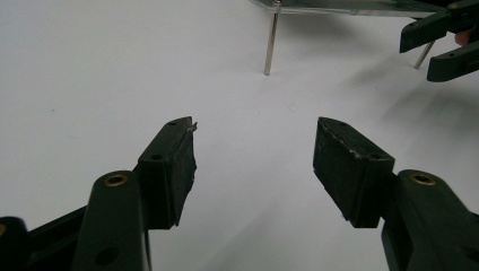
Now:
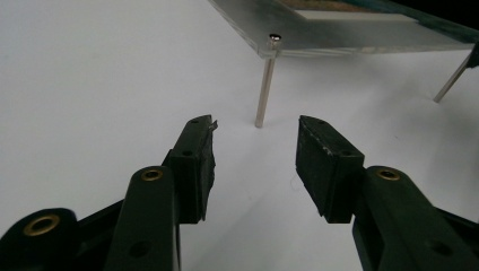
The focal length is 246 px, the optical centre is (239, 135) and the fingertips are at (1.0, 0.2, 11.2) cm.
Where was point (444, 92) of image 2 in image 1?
[421, 59]
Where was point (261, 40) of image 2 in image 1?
[265, 0]
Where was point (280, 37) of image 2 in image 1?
[281, 1]
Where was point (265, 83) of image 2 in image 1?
[272, 34]
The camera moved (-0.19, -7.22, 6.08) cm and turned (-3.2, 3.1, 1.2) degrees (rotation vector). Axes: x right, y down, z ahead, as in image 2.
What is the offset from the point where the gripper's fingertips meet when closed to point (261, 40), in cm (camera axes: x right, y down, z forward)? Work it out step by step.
Same point in image 1: (265, 0)
Lens distortion: small
With the camera's turn undone = (265, 0) rotated by (3.2, -3.1, -1.2) degrees = (249, -18)
Parallax in y = -18 − 40 = -58 px
Pixels from centre = -18 − 135 = -153 px
Depth = (focal length × move down − pixels from centre × move ahead) / parallax = (246 × (-7.22) − (-153) × 6.08) / (-58) = (-1776.12 − (-930.24)) / (-58) = -845.88 / (-58) = 14.6 cm
Right of the camera = (x − centre x) × depth / focal length = (261 − 239) × 14.6 / 246 = 1.3 cm
Down from the camera = (y − centre y) × depth / focal length = (40 − 135) × 14.6 / 246 = -5.6 cm
From the fingertips = (right, down, depth) − fingertips = (1.3, -5.6, 14.6) − (1.0, 0.2, 11.2) = (0.3, -5.8, 3.4) cm
Between the fingers? no
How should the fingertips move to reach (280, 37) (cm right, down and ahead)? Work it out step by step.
Same point in image 1: (281, 1)
Lens distortion: small
With the camera's turn undone = (281, 1) rotated by (3.2, -3.1, -1.2) degrees = (266, -17)
Parallax in y = -17 − 37 = -54 px
Pixels from centre = -17 − 135 = -152 px
Depth = (focal length × move down − pixels from centre × move ahead) / parallax = (246 × (-7.22) − (-152) × 6.08) / (-54) = (-1776.12 − (-924.16)) / (-54) = -851.96 / (-54) = 15.8 cm
Right of the camera = (x − centre x) × depth / focal length = (280 − 239) × 15.8 / 246 = 2.6 cm
Down from the camera = (y − centre y) × depth / focal length = (37 − 135) × 15.8 / 246 = -6.3 cm
From the fingertips = (right, down, depth) − fingertips = (2.6, -6.3, 15.8) − (1.0, 0.2, 11.2) = (1.6, -6.5, 4.6) cm
Between the fingers? no
